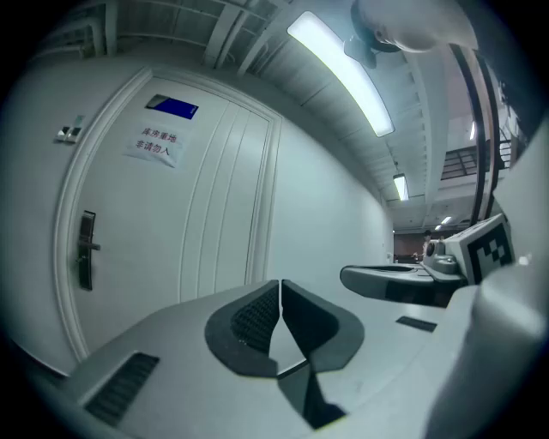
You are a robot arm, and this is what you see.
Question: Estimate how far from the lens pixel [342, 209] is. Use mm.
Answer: ~1219 millimetres

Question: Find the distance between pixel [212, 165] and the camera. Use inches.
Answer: ~23.1 inches

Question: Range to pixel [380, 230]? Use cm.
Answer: ~201.0 centimetres

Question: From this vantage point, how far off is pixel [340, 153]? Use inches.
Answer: ~55.5 inches

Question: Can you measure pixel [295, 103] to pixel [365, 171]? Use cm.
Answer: ~163.9 centimetres

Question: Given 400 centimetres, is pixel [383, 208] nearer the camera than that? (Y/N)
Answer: Y

